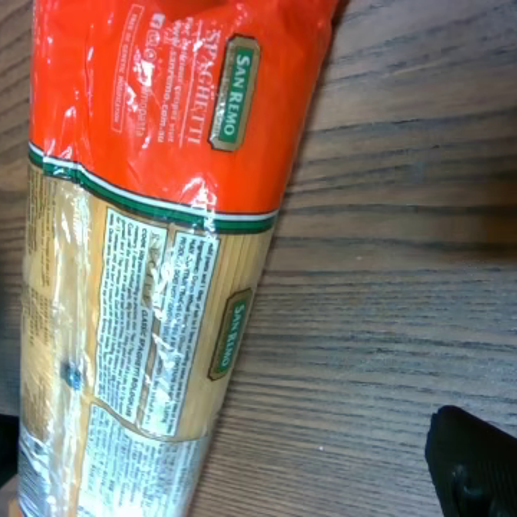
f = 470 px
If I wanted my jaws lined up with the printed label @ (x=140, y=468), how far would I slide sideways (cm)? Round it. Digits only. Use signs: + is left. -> 2
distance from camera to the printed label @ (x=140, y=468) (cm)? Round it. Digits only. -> 16
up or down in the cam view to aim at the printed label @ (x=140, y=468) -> down
